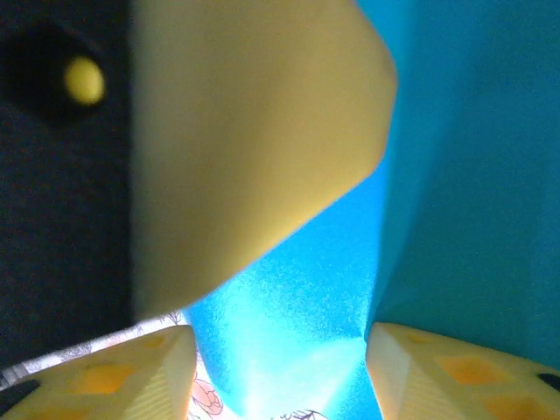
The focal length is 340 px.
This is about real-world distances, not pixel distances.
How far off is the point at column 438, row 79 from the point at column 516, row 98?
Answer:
Roughly 0.6in.
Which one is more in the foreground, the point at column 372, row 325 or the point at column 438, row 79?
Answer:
Looks like the point at column 438, row 79.
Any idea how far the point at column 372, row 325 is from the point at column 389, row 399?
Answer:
Estimated: 0.7in.
